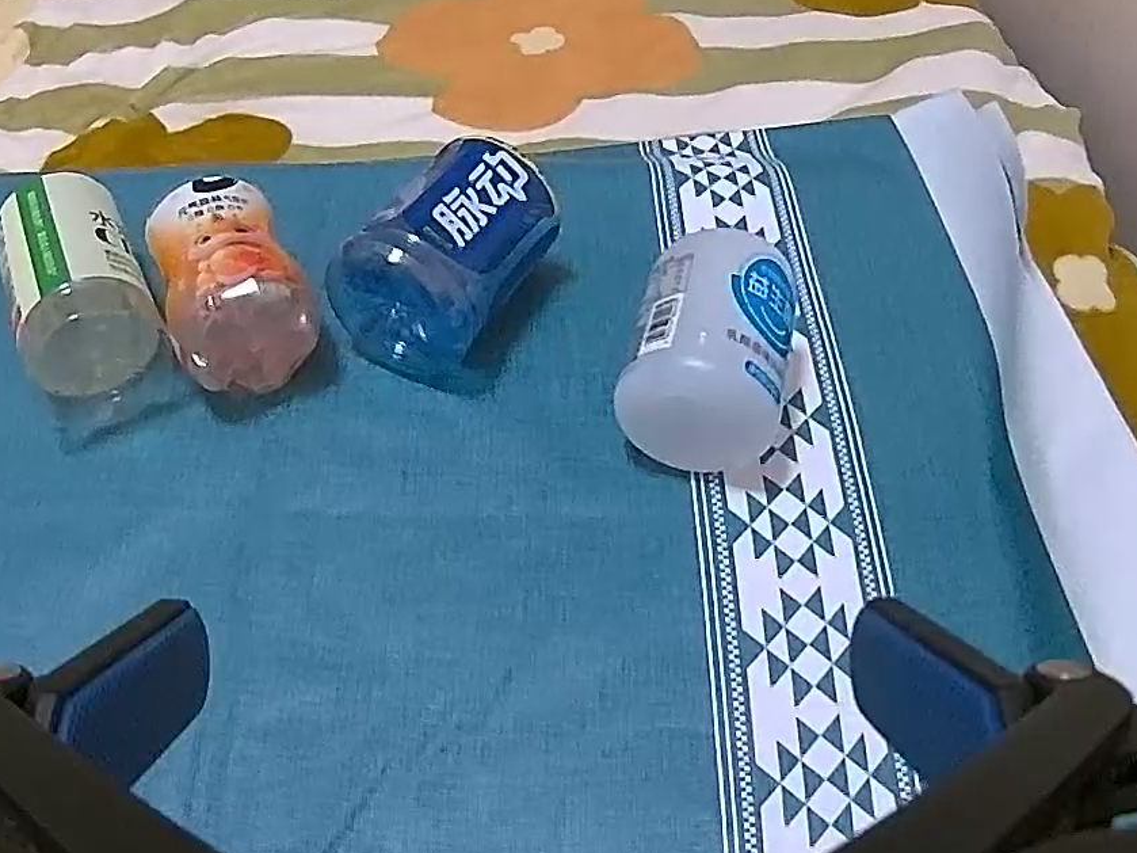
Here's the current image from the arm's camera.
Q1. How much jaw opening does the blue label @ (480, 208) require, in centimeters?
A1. Somewhere near 5.6 centimeters.

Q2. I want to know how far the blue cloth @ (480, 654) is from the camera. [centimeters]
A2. Somewhere near 33.0 centimeters.

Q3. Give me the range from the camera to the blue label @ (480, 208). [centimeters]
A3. 39.1 centimeters or so.

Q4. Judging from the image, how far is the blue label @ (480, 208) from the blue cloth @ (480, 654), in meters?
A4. Around 0.170 meters, point to point.

